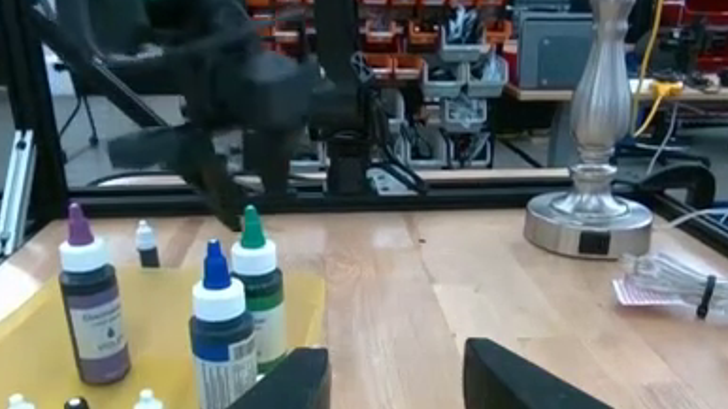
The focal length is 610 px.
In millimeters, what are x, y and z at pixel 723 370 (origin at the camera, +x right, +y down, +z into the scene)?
(246, 114, 416)

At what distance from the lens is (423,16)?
7.287ft

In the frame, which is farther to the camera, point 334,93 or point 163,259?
point 334,93

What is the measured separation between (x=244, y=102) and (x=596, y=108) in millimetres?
355

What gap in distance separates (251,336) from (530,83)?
2.121m

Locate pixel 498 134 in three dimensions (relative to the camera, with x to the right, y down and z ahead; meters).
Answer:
(0.558, -0.284, 2.595)

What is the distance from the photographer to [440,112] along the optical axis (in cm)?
228.3

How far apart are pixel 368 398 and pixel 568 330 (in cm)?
17.8

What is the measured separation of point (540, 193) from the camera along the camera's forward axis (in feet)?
2.499

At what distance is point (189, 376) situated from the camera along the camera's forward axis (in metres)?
0.399

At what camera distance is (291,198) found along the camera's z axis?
736mm

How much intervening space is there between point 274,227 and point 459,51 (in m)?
1.658

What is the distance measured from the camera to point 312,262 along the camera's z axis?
1.950ft

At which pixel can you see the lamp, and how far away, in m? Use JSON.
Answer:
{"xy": [604, 104], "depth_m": 0.594}

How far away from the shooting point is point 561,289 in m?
0.535

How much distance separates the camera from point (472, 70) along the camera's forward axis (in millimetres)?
2255

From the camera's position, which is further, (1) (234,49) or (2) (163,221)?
(2) (163,221)

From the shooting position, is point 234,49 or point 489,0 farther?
point 489,0
